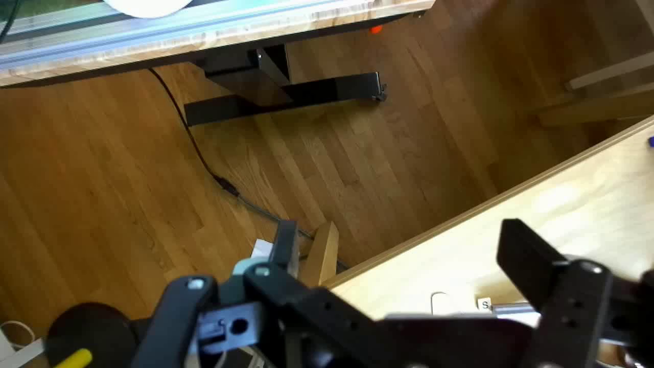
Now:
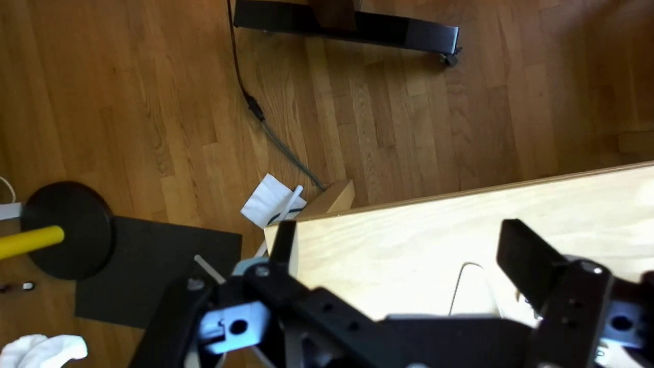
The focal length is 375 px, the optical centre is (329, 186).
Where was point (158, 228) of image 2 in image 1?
hidden
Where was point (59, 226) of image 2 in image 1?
[84, 348]
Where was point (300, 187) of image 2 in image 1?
hidden
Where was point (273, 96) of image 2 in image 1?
[241, 171]
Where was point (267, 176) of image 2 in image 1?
[258, 241]
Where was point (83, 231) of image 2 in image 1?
[108, 345]
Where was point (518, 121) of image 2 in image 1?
[453, 128]
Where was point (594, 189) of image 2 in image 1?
[501, 214]
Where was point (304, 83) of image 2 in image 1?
[263, 151]
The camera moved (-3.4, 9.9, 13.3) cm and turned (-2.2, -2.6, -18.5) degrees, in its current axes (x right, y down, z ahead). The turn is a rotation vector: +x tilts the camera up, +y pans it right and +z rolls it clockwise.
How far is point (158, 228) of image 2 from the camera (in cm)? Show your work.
Same point in image 1: hidden, so can't triangulate
Depth ≈ 129.1 cm
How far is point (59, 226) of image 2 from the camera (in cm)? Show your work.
Same point in image 1: (84, 348)
Lens distortion: small
Without the rotation = (84, 348) rotated by (2.2, 2.6, 18.5) degrees = (76, 248)
Disparity in y = 248 − 226 = 22 px
Pixels from centre = 248 − 186 = 62 px
Depth = (focal length × move down − pixels from centre × move ahead) ÷ disparity = (375 × 9.9 − 62 × 13.3) ÷ 22 = (3712.5 − 824.6) ÷ 22 = 2887.9 ÷ 22 = 131.3 cm
